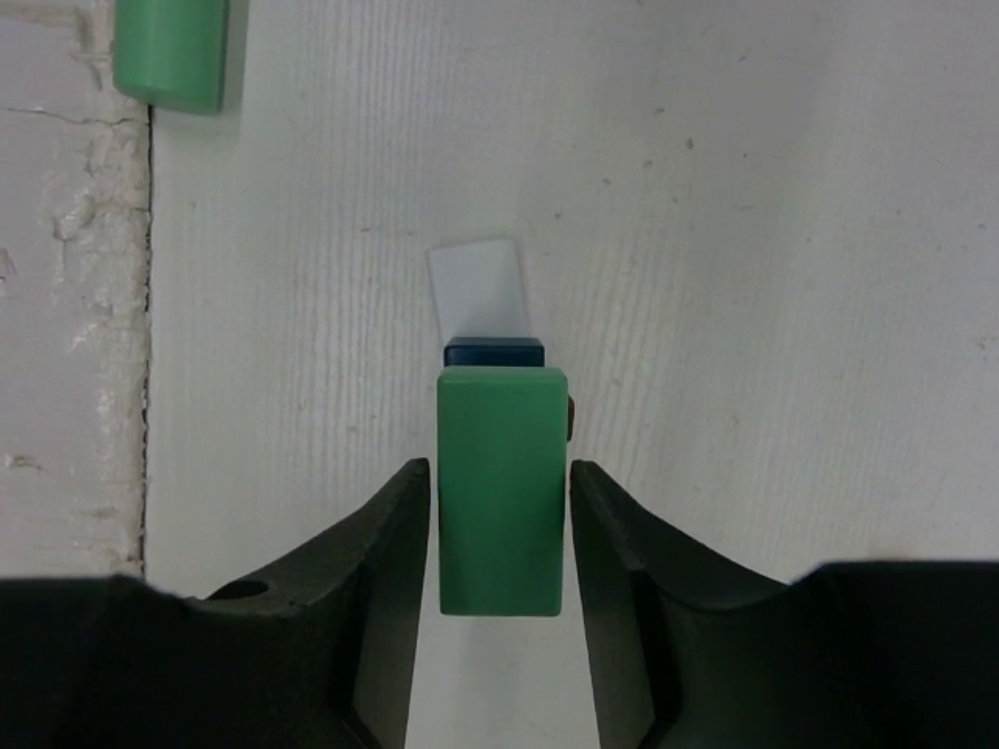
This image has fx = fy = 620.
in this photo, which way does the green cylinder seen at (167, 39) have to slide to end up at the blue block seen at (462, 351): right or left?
right
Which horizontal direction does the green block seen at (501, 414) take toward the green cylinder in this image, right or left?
left
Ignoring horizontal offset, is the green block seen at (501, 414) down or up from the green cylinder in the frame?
down
